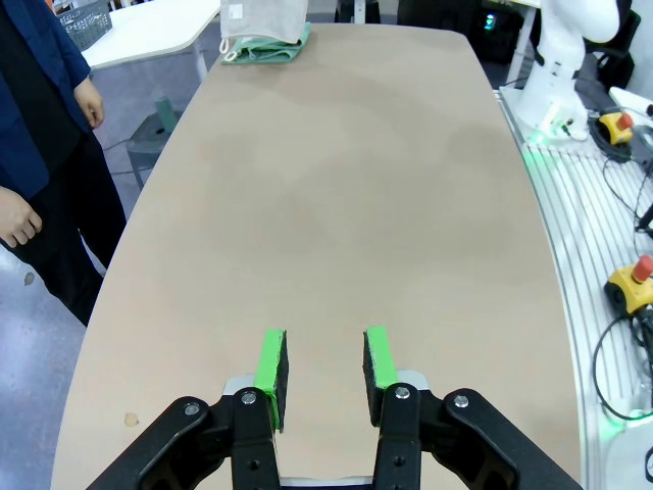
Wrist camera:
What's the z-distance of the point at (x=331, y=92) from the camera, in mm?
639 mm

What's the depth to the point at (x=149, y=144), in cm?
130.1 cm

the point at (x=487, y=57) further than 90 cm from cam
Yes

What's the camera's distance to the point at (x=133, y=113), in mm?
2180 mm

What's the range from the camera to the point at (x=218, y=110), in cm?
63.0 cm

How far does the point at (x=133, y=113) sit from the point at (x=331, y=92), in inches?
84.0 in

